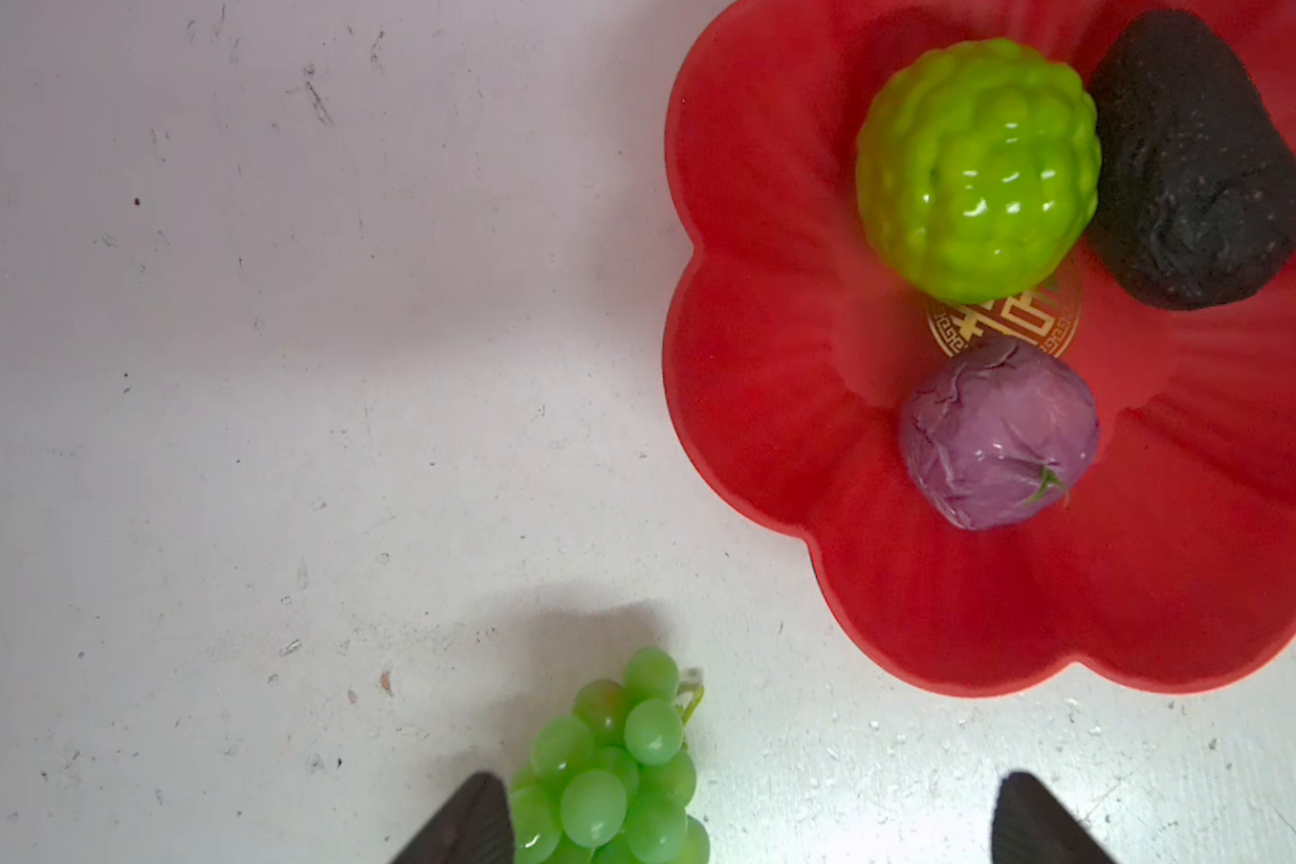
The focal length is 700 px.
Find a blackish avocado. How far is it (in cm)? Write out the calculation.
Pixel: (1194, 231)
Endpoints: (1109, 52), (1245, 296)
Span in the image = √((1245 - 1109)² + (296 - 52)²) = 279 px
Real span ≈ 8.8 cm
Depth = focal length × real span / span in the image = 700 × 8.8 / 279 = 22.1 cm
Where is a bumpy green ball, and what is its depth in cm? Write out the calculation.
Pixel: (978, 145)
Endpoints: (857, 187), (1101, 156)
Span in the image = √((1101 - 857)² + (187 - 156)²) = 246 px
Real span ≈ 7.2 cm
Depth = focal length × real span / span in the image = 700 × 7.2 / 246 = 20.5 cm
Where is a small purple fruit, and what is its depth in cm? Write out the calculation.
Pixel: (998, 427)
Endpoints: (928, 498), (1071, 370)
Span in the image = √((1071 - 928)² + (498 - 370)²) = 192 px
Real span ≈ 5.7 cm
Depth = focal length × real span / span in the image = 700 × 5.7 / 192 = 20.8 cm
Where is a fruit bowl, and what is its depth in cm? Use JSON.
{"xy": [1278, 406], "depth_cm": 24.9}
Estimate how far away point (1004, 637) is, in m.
0.22
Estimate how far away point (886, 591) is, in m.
0.22
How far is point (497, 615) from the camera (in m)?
0.25
